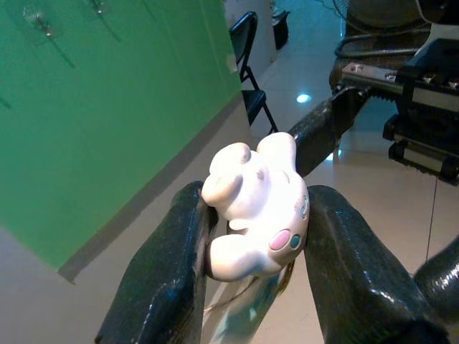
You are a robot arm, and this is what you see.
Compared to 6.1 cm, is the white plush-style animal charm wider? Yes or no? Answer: no
